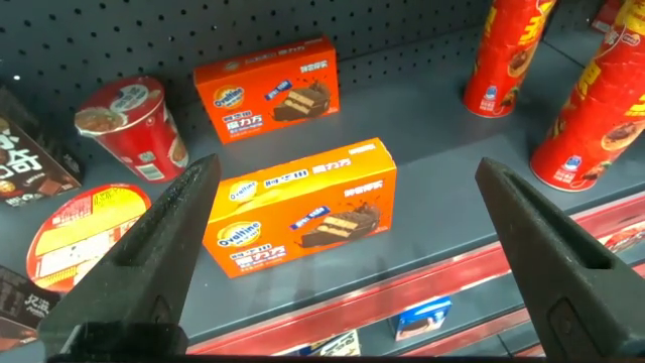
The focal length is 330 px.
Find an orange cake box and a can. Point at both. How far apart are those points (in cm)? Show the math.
Orange cake box: at (300, 207), depth: about 27.8 cm
Can: at (124, 117), depth: about 34.7 cm
Gap in the image plane: about 21.0 cm
Depth gap = 34.7 - 27.8 = 6.9 cm
Total distance = sqrt(gap in the image plane^2 + depth gap^2) = sqrt(21.0^2 + 6.9^2) = 22.1 cm
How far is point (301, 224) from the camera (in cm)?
29.8
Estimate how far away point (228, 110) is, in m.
0.426
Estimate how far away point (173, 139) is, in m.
0.401
